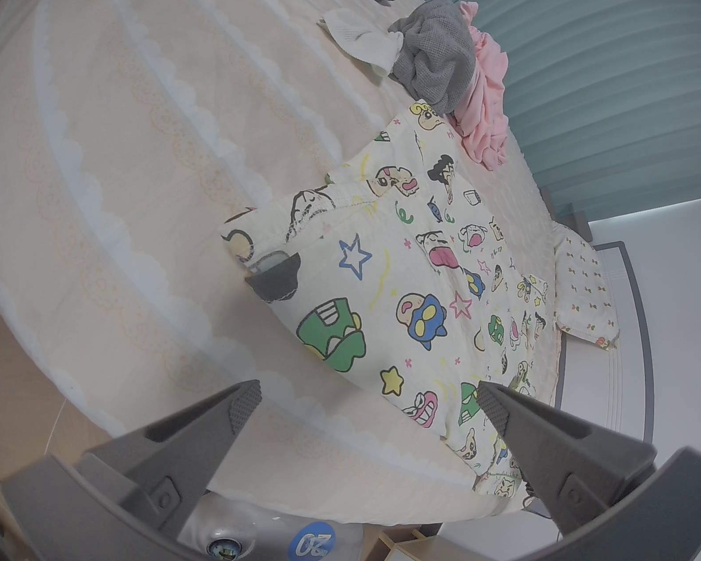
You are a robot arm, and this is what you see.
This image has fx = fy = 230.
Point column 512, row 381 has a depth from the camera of 31.9 centimeters.
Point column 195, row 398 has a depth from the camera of 9.7 centimeters.
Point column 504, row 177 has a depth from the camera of 48.8 centimeters.
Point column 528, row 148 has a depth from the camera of 106.5 centimeters.
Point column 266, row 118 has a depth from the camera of 13.5 centimeters.
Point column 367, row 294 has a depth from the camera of 14.6 centimeters.
